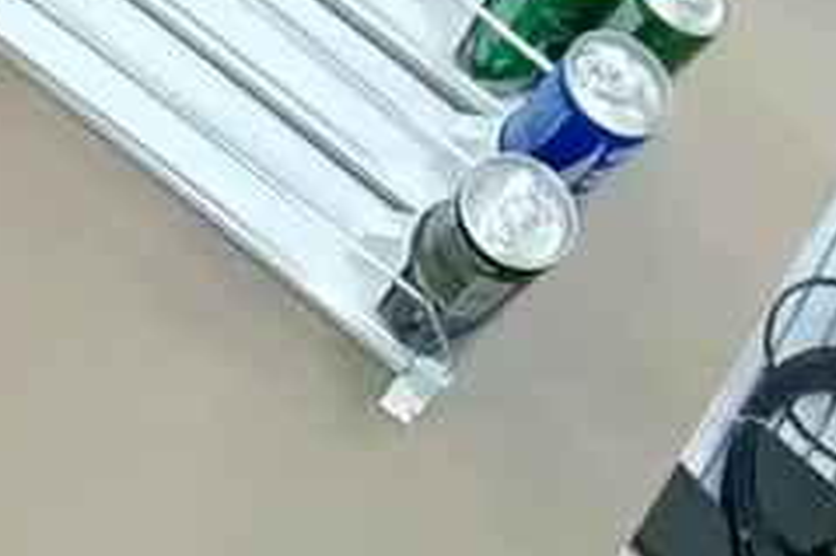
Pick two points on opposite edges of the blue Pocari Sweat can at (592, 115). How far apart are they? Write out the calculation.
Physical size ≈ 4.7 cm
Edge pixels: (549, 76), (633, 151)
Size in the image = √((633 − 549)² + (151 − 76)²) = 113 px
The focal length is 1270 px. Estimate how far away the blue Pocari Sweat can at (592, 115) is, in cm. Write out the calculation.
Depth = focal length × physical size / size in the image = 1270 × 4.7 / 113 = 52.8 cm
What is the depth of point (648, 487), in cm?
62.1
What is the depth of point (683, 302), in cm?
65.8
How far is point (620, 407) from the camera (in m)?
0.631
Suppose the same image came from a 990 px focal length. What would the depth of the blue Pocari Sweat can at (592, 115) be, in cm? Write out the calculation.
Depth = focal length × physical size / size in the image = 990 × 4.7 / 113 = 41.2 cm
